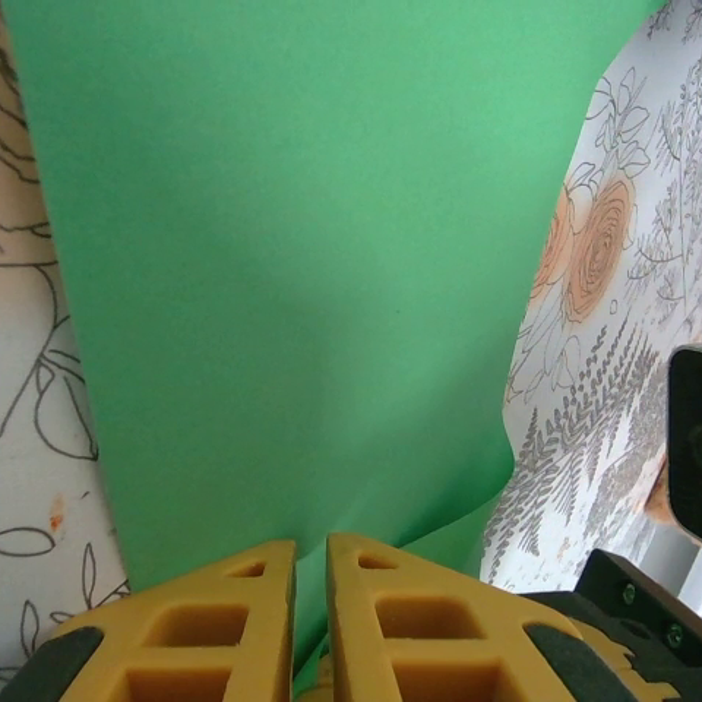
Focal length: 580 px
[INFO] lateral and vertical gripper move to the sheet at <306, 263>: Left by 0.001 m and up by 0.051 m
